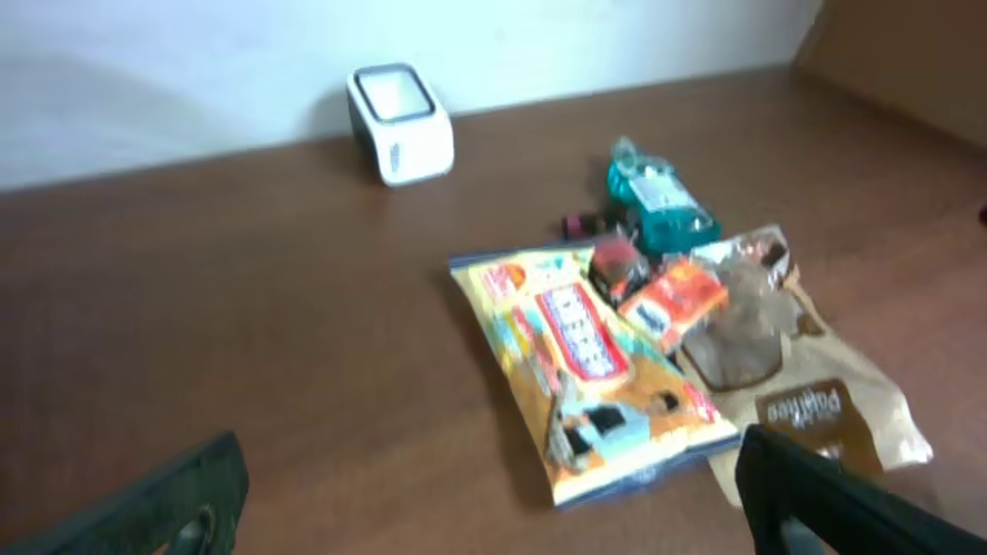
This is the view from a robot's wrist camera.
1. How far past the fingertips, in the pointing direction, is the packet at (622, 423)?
0.184 metres
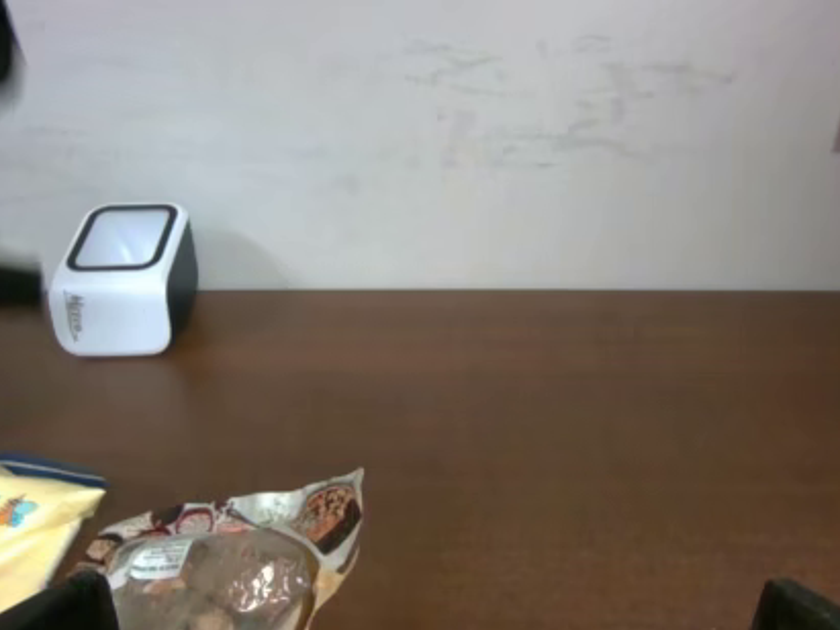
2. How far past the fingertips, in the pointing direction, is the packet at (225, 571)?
0.150 metres
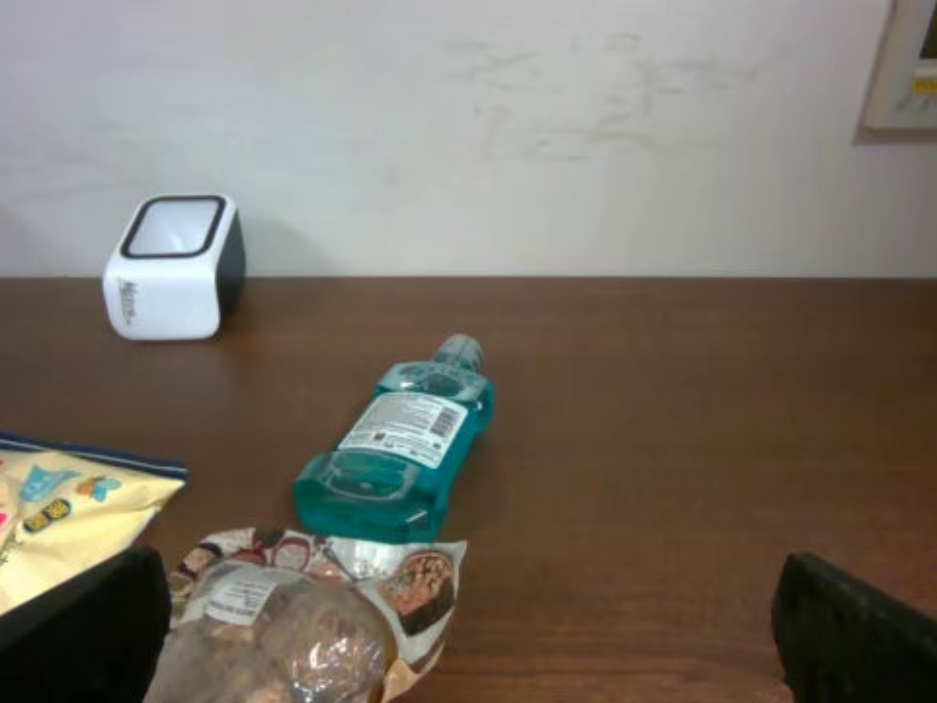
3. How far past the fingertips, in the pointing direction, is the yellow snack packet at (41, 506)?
0.167 metres
